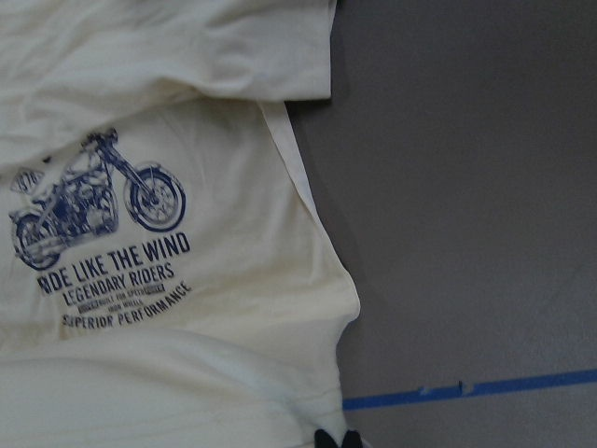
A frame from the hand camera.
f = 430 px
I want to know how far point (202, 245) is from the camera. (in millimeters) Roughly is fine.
337 mm
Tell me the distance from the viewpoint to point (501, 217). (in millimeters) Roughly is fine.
287 mm
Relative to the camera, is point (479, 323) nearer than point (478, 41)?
no
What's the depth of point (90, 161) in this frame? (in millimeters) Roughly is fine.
341 mm
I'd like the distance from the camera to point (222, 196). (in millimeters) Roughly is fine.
324 mm
